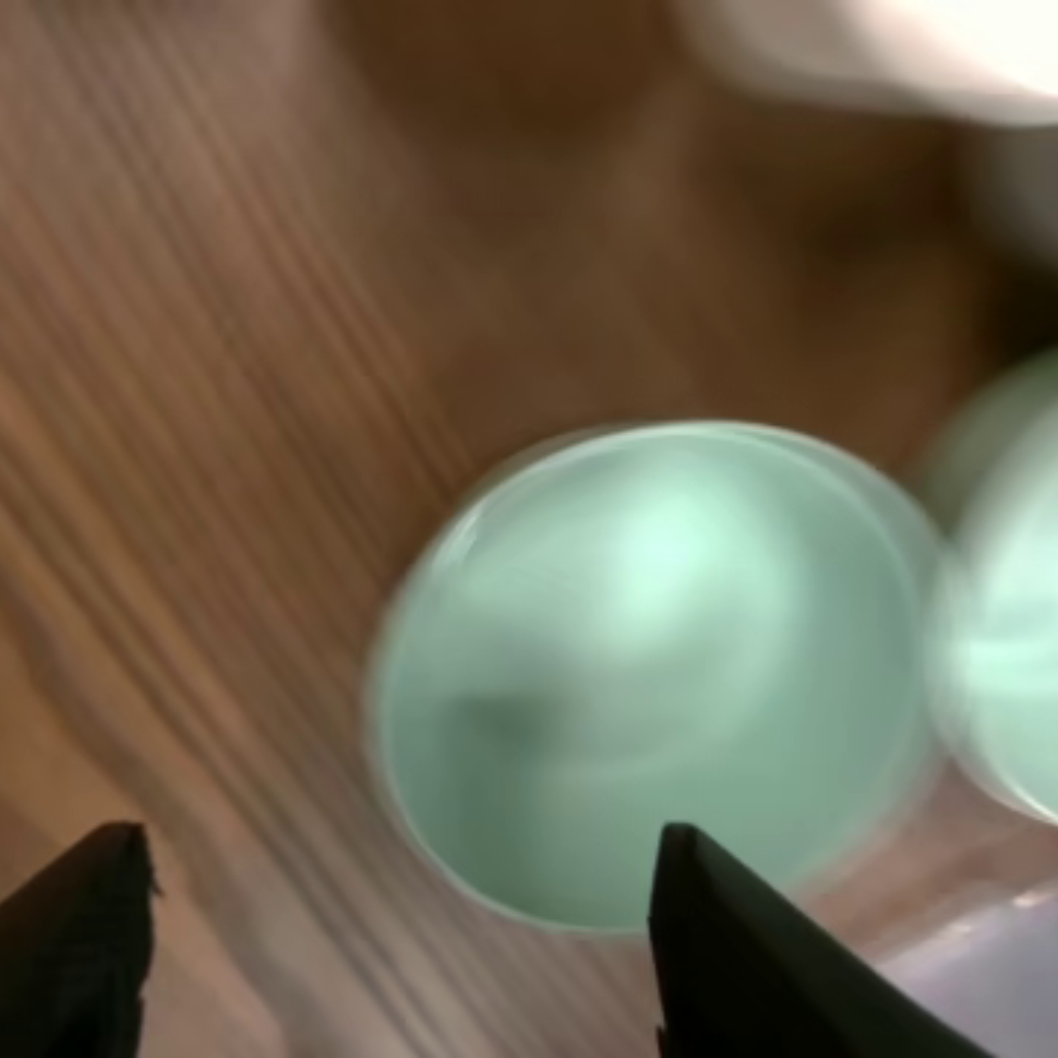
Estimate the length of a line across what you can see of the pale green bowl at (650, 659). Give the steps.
Physical size ≈ 12.5 cm
Opposite edges: (374, 677), (924, 677)
Size in pixels = 924 − 374 = 550 px
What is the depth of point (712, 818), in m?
0.231
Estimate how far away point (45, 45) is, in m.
0.196
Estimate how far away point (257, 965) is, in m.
0.275
